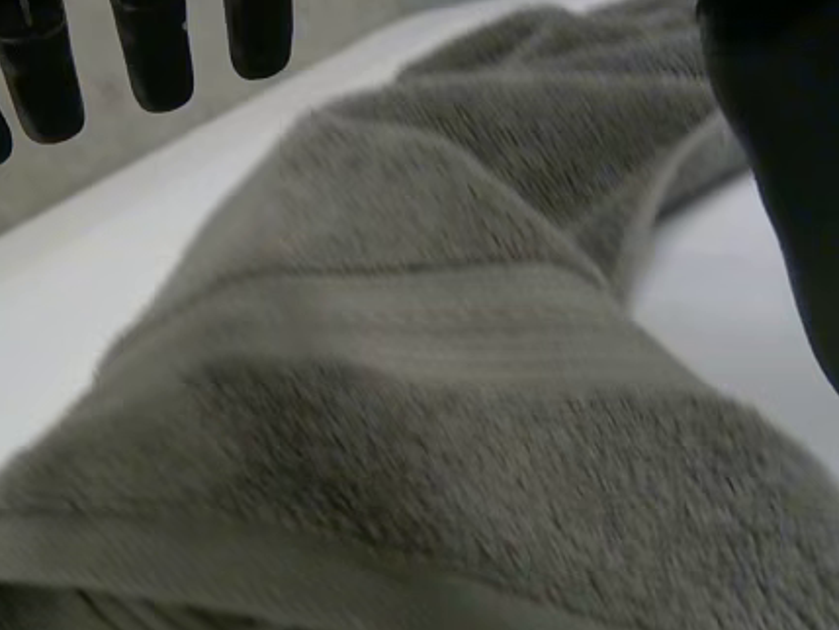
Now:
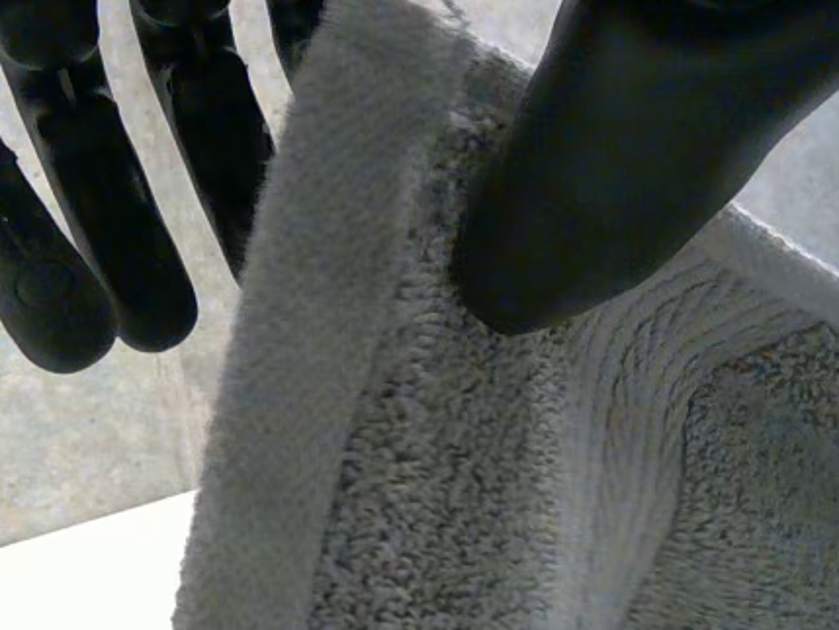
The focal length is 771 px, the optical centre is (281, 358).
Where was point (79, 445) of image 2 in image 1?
out of view
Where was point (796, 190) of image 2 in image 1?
out of view
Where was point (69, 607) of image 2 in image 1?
out of view
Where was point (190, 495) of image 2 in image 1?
out of view
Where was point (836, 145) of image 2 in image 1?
out of view
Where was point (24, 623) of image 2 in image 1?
out of view
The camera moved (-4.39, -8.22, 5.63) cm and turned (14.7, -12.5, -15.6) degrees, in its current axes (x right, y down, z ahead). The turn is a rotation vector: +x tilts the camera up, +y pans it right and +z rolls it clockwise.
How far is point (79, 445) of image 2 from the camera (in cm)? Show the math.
Same point in image 1: out of view, so can't triangulate
Estimated depth ~ 67.2 cm
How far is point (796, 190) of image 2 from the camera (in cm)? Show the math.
Same point in image 1: out of view, so can't triangulate
Estimated depth ~ 101.7 cm
